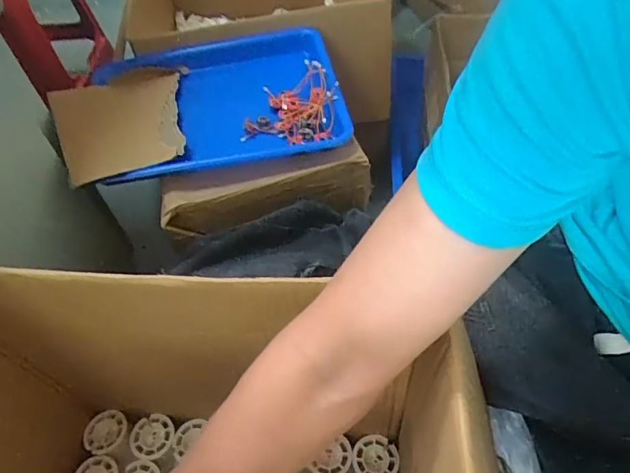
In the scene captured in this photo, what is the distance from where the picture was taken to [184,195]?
557 millimetres

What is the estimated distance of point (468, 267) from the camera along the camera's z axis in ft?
0.756

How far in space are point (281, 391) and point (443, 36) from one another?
0.712 metres

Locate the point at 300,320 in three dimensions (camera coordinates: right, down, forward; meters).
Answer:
(-0.009, 0.052, 0.297)

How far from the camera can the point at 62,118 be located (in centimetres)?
68.0

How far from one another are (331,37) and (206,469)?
732 mm

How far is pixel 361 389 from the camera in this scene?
29.3 cm

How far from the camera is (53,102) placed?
661mm

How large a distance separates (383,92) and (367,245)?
0.919 m

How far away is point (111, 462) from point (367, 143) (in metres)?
0.669

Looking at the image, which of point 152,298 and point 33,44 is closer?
point 152,298

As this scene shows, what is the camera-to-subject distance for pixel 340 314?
0.264 metres

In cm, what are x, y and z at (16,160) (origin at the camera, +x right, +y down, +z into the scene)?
(-36.7, -9.4, 58.3)

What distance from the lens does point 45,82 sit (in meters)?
1.043

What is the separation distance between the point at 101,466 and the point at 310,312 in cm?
46.5

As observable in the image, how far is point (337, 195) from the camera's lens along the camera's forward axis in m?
0.609

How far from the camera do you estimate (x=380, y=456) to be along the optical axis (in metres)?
0.581

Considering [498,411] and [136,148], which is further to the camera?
[136,148]

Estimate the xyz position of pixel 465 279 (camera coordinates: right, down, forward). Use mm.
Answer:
(75, 22, 236)

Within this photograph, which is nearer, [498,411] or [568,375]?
[568,375]

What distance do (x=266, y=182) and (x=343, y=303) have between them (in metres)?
0.324

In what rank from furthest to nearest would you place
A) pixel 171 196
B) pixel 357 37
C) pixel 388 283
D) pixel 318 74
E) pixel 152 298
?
pixel 357 37 → pixel 318 74 → pixel 171 196 → pixel 152 298 → pixel 388 283

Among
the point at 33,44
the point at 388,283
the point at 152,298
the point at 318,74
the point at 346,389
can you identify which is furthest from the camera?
the point at 33,44
